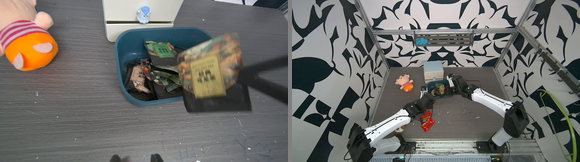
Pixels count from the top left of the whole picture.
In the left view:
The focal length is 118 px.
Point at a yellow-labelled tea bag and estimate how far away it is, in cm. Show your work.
Position in the image: (208, 74)
Endpoints: (202, 57), (210, 97)
Size in pixels = √((210 - 202)² + (97 - 57)²) = 41 px
Actual size ≈ 4.9 cm
Distance from the camera = focal length · actual size / size in pixels = 118 · 4.9 / 41 = 14.1 cm
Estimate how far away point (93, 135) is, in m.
0.24
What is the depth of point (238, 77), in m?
0.13
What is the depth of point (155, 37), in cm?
29.0
